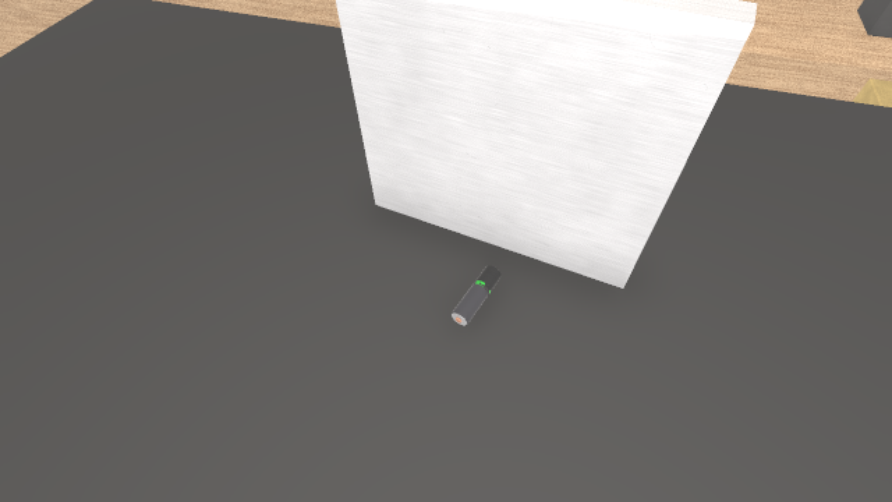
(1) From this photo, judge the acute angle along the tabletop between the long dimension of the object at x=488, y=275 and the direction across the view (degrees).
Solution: 57 deg
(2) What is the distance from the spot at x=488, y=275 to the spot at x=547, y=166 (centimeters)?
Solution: 9.4 cm
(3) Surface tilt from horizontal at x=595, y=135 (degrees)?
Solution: 90 deg
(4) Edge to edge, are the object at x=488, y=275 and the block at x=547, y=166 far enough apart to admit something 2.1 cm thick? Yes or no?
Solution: yes
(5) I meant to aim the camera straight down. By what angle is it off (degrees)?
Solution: 38 deg
